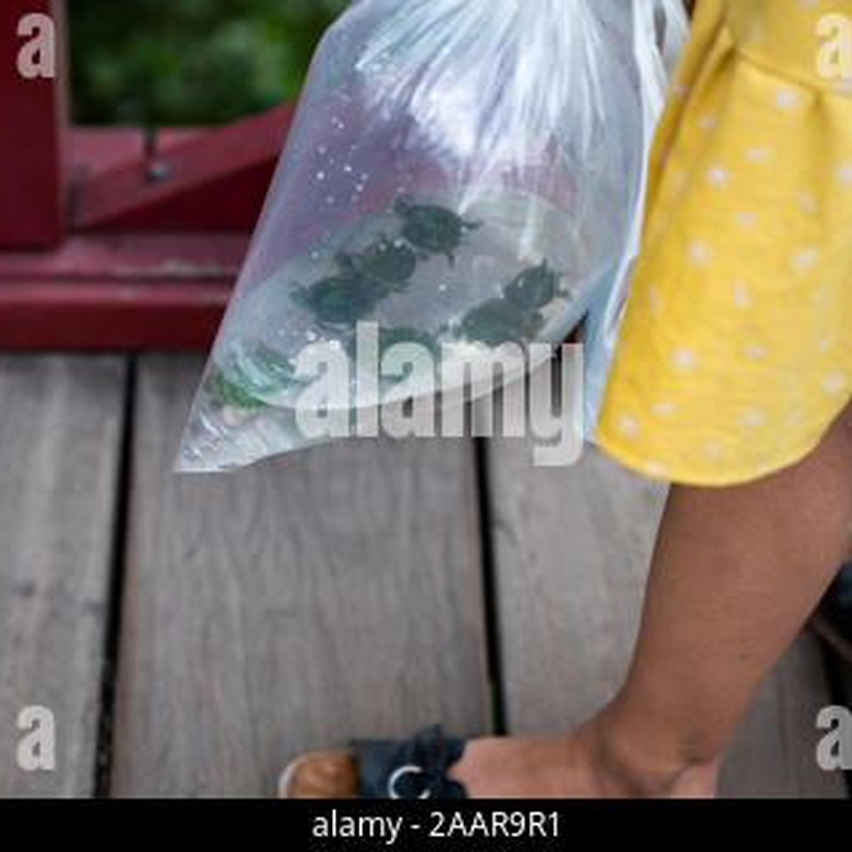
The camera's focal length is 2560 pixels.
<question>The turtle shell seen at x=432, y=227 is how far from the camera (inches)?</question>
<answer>34 in.</answer>
